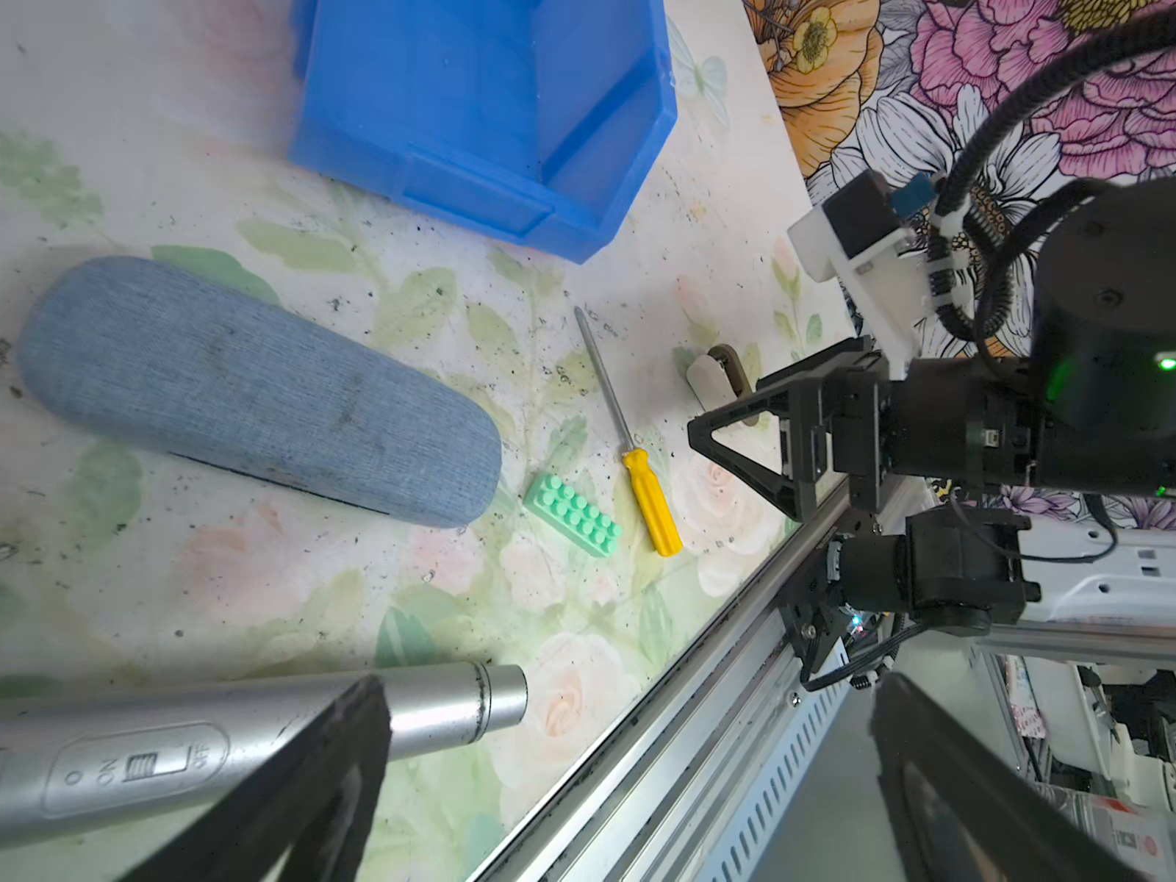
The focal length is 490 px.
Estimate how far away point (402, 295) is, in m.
0.255
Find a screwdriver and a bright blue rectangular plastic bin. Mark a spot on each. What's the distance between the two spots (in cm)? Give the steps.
Screwdriver: pixel (664, 534), depth ~ 32.2 cm
Bright blue rectangular plastic bin: pixel (497, 112), depth ~ 32.0 cm
Difference across the image ~ 27.7 cm
Depth difference = 32.2 - 32.0 = 0.2 cm
Total distance = sqrt(difference across the image**2 + depth difference**2) = sqrt(27.7**2 + 0.2**2) = 27.7 cm
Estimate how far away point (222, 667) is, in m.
0.181
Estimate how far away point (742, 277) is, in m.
0.474
